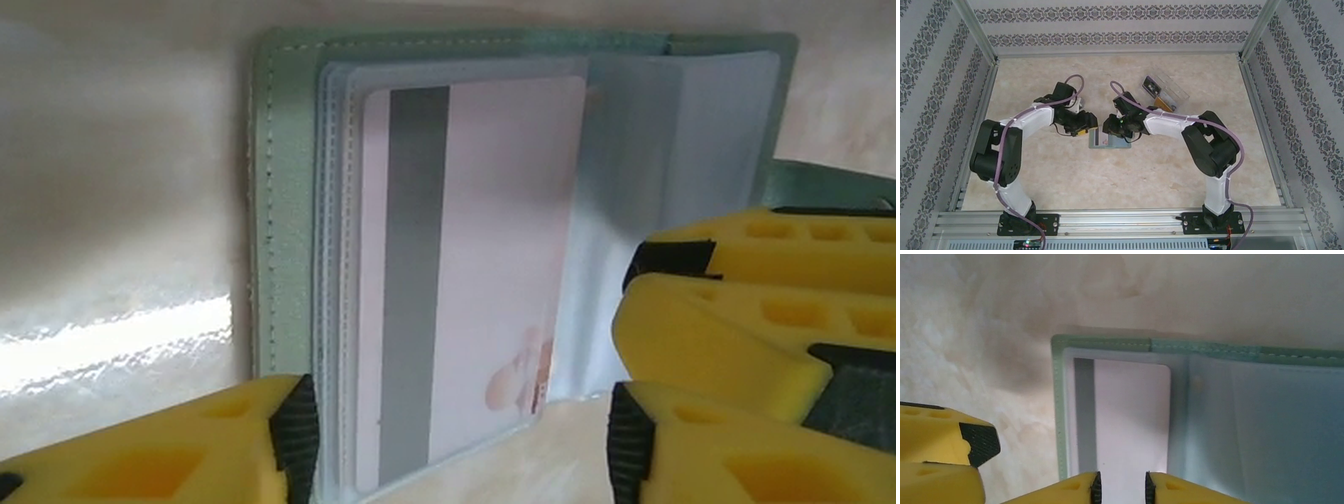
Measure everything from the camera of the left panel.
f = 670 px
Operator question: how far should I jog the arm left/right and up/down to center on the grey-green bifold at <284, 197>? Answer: left: 33mm, then up: 14mm
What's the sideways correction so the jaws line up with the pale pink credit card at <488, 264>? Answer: right: 5mm
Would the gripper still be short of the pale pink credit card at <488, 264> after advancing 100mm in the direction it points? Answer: no
